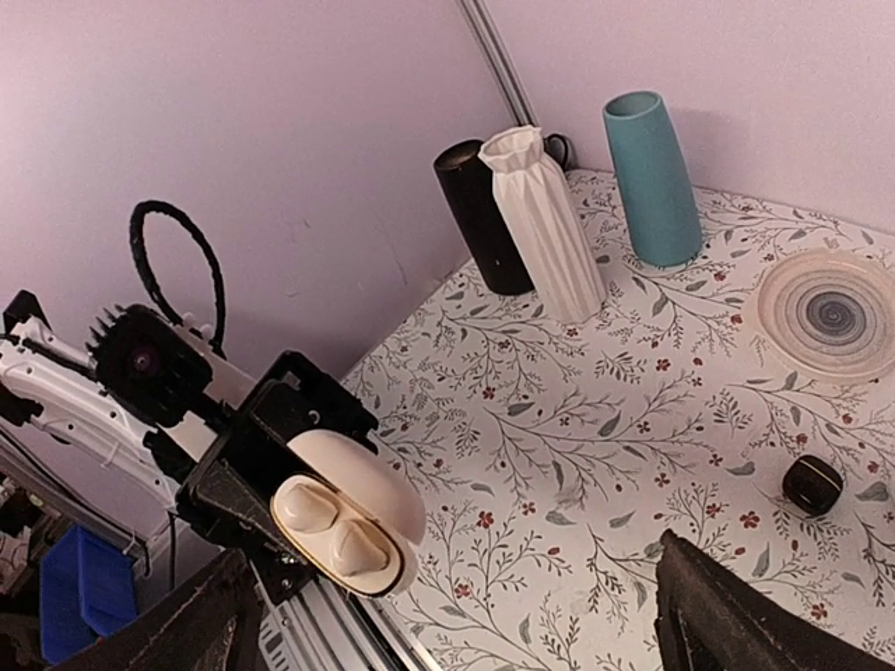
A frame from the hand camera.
With x increasing to the right across the image, is the x-coordinate of the black vase at (x=464, y=178) greater than that of the teal vase at (x=648, y=160)?
Options: no | yes
no

If something struck the teal vase at (x=648, y=160) on its left as seen in the photo, would the teal vase at (x=648, y=160) move toward the edge or the middle of the frame?
Options: the edge | the middle
the edge

